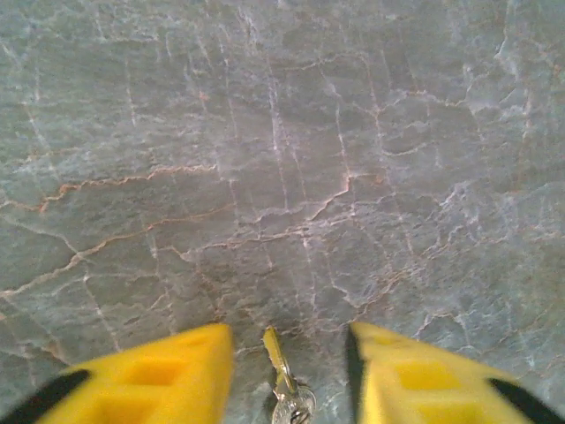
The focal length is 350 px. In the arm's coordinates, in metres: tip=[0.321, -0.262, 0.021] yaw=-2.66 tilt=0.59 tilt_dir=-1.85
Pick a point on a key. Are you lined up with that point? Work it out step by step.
Key: pixel (295, 408)
Where the gripper would land: (272, 332)
Gap right in the image ≈ 0.008 m
Gap up in the image ≈ -0.024 m
Image right, in the arm's axes = (cos(yaw), sin(yaw)) = (cos(-2.66), sin(-2.66)) = (-0.886, -0.463)
Image up, in the arm's axes = (-sin(yaw), cos(yaw)) = (0.463, -0.886)
Move = gap right * image right + gap up * image up = 0.008 * (-0.886, -0.463) + (-0.024) * (0.463, -0.886) = (-0.018, 0.018) m
New position = tip + move = (0.321, -0.262) + (-0.018, 0.018) = (0.303, -0.244) m
Distance to move = sqrt((-0.018)^2 + 0.018^2) = 0.025 m
Lined up (within 0.02 m)? 0.025 >= 0.02, so no
